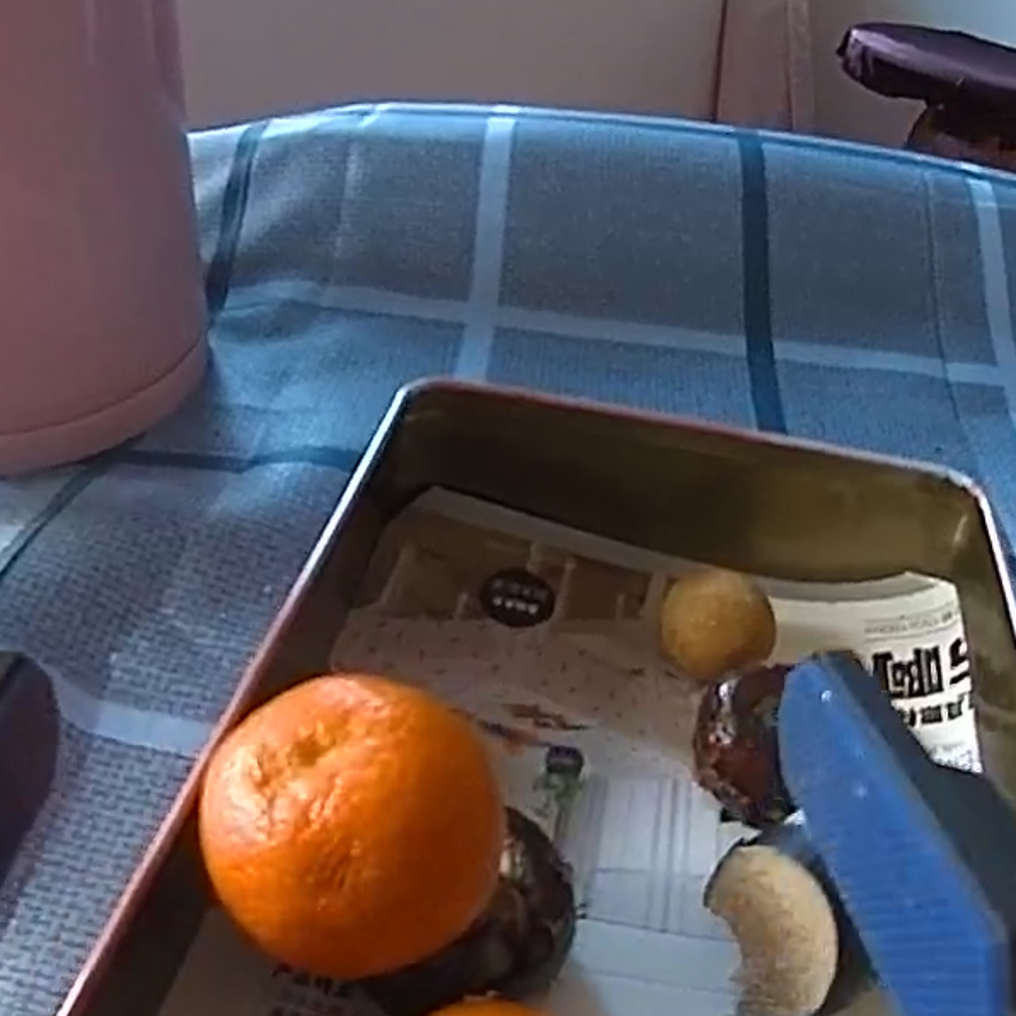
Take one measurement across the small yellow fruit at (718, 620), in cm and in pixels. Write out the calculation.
Physical size ≈ 2.8 cm
Edges: (655, 642), (770, 603)
Size in the image = √((770 − 655)² + (642 − 603)²) = 121 px
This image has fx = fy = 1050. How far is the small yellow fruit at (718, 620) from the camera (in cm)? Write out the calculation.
Distance from the camera = focal length × physical size / size in the image = 1050 × 2.8 / 121 = 24.3 cm
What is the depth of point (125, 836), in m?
0.191
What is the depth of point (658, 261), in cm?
38.6
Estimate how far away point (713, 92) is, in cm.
235.1
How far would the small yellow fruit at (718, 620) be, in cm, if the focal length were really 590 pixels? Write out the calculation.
Distance from the camera = focal length × physical size / size in the image = 590 × 2.8 / 121 = 13.7 cm
